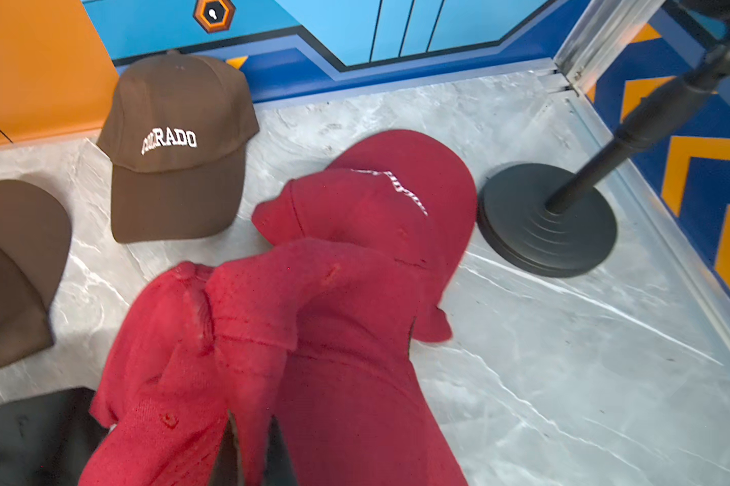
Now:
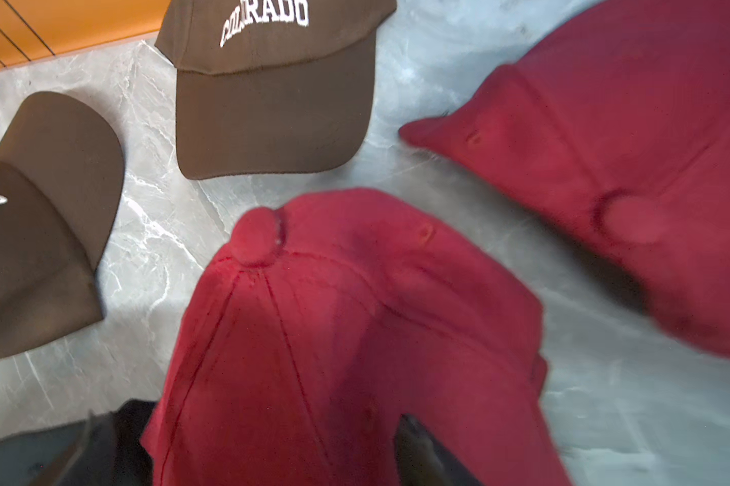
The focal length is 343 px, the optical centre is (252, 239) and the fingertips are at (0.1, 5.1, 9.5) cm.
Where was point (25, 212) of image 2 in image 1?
out of view
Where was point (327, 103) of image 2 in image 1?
[211, 193]
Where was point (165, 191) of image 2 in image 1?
[102, 251]
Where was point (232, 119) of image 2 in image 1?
[149, 204]
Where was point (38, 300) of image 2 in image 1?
[5, 333]
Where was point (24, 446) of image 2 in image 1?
[12, 408]
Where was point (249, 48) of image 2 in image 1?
[159, 158]
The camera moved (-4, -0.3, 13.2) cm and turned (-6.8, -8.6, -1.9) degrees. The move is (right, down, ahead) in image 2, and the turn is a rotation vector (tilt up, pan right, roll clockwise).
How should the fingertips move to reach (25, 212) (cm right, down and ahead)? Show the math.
In image 1: out of view, so can't triangulate
Depth ≈ 24.4 cm
Right of the camera = (x − centre x) × depth ÷ focal length = (25 − 252) × 24.4 ÷ 343 = -16.1 cm
Down from the camera = (y − centre y) × depth ÷ focal length = (212 − 239) × 24.4 ÷ 343 = -1.9 cm
Offset = (right, down, depth) − fingertips = (-16.1, -1.9, 24.4) − (0.1, 5.1, 9.5) = (-16.2, -7.0, 14.9) cm
Between the fingers? no
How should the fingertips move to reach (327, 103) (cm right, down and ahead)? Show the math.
In image 1: (211, 193)
Lens distortion: small
Without the rotation = (211, 193) rotated by (6.8, 8.6, 1.9) degrees = (265, 151)
Shift in x = 265 − 327 = -62 px
Pixels from centre = 265 − 252 = 13 px
Depth = (focal length × move right − pixels from centre × move ahead) ÷ shift = (343 × (-4) − 13 × 13.2) ÷ (-62) = (-1372 − 171.6) ÷ (-62) = -1543.6 ÷ (-62) = 24.9 cm
Right of the camera ≈ 5.4 cm
Down from the camera ≈ -9.2 cm
Offset = (right, down, depth) − fingertips = (5.4, -9.2, 24.9) − (0.1, 5.1, 9.5) = (5.3, -14.3, 15.4) cm
Between the fingers? no
